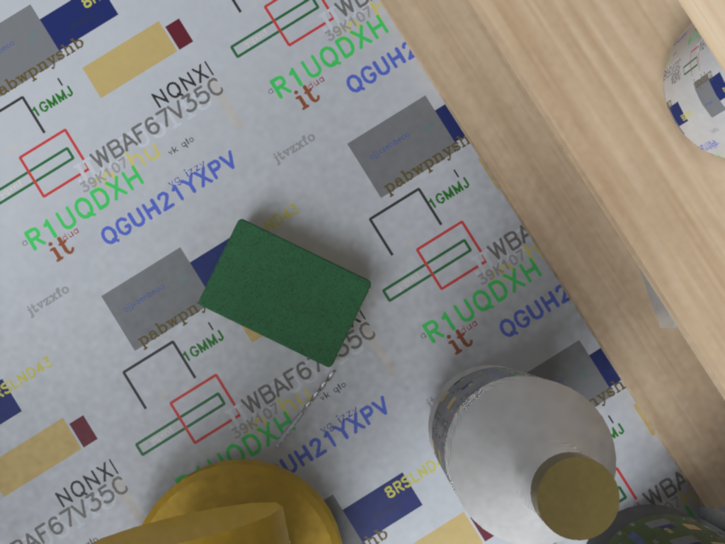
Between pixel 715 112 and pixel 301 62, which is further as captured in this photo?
pixel 301 62

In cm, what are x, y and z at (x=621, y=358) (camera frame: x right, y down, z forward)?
(15.7, 5.2, 72.8)

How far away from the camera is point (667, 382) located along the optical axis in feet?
2.386

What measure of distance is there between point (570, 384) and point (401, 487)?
121 mm

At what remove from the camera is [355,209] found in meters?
0.742

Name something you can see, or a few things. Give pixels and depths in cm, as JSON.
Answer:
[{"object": "sponge", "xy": [284, 292], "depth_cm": 70.7}]

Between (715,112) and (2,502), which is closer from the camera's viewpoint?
(715,112)

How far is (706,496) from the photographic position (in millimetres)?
724

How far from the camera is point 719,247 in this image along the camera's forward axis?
517mm

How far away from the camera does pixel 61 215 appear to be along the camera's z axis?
0.742 meters

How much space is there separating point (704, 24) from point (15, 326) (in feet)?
1.747

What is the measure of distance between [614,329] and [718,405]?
0.078m

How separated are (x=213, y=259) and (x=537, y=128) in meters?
0.214

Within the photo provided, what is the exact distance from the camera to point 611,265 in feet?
2.396

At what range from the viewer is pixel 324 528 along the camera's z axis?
2.294 ft

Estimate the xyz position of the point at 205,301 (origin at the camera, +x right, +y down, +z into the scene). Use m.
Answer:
(-0.092, 0.017, 0.707)

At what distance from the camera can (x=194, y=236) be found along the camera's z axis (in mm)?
742
